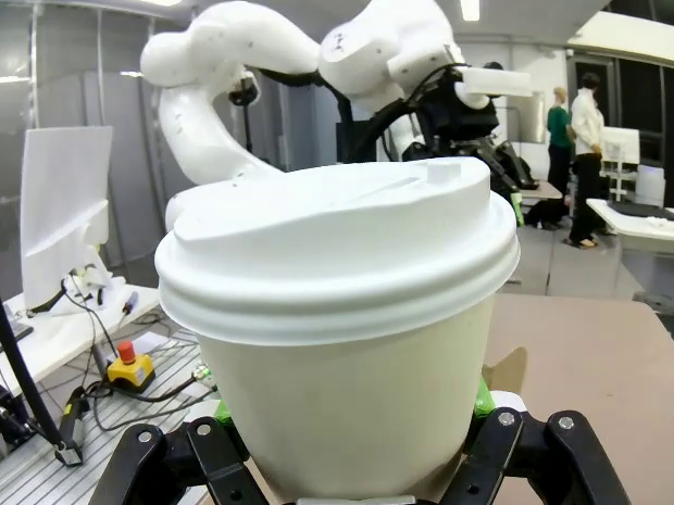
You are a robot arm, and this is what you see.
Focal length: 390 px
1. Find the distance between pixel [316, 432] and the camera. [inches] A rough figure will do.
3 in
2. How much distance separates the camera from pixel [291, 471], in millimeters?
85 mm
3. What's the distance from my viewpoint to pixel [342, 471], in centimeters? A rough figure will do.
8 cm
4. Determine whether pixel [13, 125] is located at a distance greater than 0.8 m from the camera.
yes
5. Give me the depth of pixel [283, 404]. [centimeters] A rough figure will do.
7 cm
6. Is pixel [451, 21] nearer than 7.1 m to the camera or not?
yes
